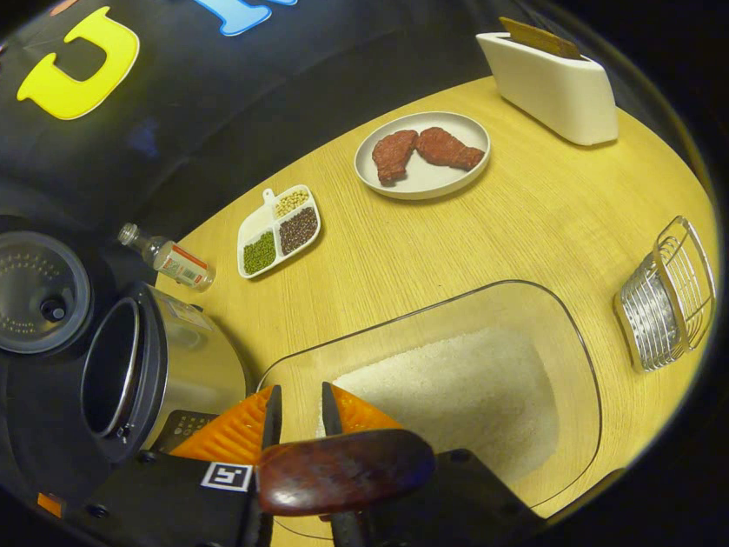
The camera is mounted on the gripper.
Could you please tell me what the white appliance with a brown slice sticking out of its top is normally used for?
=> Toasting bread
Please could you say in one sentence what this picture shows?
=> It shows a gripper holding a dark reddish-brown object above a wooden table set with food items and kitchenware.
Which object lies further away from the lens, the wooden table @ (526, 216) or the open cooker @ (152, 372)?
=> The wooden table.
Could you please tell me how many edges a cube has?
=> 12 edges
Of the surface at (74, 324) and the surface at (447, 95), which is a longer way from the camera?
=> The surface at (447, 95).
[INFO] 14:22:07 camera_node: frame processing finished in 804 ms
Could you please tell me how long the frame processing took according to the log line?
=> 804 ms
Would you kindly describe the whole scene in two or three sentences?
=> A gripper with orange fingers holds a dark reddish-brown object over a light wooden table. On the table are a clear tub with pale contents, a plate with two reddish-brown pieces that look like meat, a divided dish of grains or beans, a wire basket and a white toaster. An open cooker and a clear bottle are on the left, and colourful letters show against a dark background.
What is the direct line distance between the surface at (74, 324) and the wooden table @ (526, 216)?
=> Around 24.9 inches.
